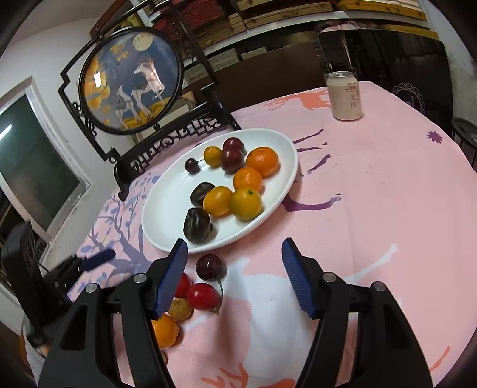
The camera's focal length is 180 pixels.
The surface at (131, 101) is 0.20m above the tabletop.
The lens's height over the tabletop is 0.16m.
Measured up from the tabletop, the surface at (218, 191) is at 0.04m.
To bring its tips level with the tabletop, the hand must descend 0.06m.
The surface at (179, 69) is 0.20m above the tabletop.
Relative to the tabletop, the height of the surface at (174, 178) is 0.02m.
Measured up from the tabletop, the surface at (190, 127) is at 0.05m.
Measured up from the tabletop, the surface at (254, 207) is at 0.03m.
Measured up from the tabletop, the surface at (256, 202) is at 0.03m.
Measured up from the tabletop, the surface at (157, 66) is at 0.25m.
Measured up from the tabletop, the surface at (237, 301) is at 0.00m.
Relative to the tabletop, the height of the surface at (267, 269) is 0.00m.
